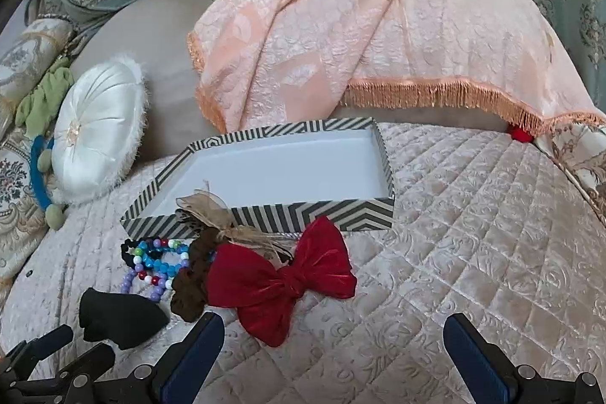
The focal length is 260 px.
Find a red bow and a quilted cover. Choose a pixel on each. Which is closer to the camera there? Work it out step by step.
Red bow: at (243, 281), depth: about 17.7 cm
Quilted cover: at (361, 402), depth: about 13.1 cm
Compare the depths: 13.1 < 17.7
Closer: quilted cover
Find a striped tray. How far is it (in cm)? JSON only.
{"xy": [352, 214], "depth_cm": 22.8}
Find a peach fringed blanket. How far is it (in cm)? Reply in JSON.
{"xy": [378, 23], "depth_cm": 33.5}
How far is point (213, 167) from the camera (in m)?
0.39
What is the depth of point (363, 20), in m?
0.33
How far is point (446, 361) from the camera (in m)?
0.14
